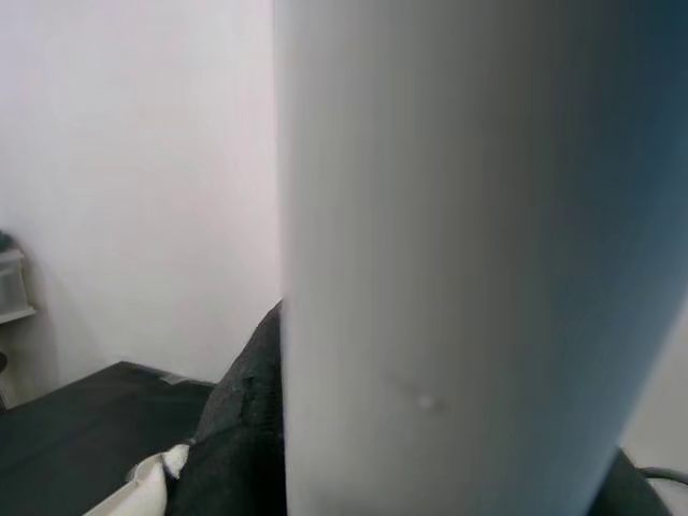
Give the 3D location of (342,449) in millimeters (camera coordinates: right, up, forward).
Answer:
(-1, -29, 65)

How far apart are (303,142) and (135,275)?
2.801ft

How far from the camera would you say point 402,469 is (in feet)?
0.202

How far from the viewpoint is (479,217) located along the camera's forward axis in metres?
0.049

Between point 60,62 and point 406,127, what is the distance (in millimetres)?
992

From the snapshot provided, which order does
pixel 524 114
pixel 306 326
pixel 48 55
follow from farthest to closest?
pixel 48 55 → pixel 306 326 → pixel 524 114

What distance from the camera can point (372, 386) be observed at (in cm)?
6.0

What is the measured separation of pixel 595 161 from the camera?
0.159 ft

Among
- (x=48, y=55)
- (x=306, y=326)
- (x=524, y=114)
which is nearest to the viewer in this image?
(x=524, y=114)

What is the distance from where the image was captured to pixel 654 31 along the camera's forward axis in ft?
0.147

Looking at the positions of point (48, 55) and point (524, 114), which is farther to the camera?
point (48, 55)

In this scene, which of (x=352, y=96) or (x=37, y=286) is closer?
(x=352, y=96)

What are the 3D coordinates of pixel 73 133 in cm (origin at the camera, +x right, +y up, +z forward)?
(-51.5, 23.2, 82.0)

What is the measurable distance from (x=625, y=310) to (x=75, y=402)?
3.617 ft

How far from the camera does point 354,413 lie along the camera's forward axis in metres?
0.062

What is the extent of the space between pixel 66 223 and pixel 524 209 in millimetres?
972

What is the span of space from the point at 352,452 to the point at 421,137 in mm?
45

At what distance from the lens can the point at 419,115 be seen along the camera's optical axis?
48 millimetres

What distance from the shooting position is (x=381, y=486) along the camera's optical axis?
0.209 feet

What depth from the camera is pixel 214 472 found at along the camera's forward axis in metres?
0.064

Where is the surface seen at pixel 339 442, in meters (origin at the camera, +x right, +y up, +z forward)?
(-0.001, -0.027, 0.065)

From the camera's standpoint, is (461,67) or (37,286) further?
(37,286)
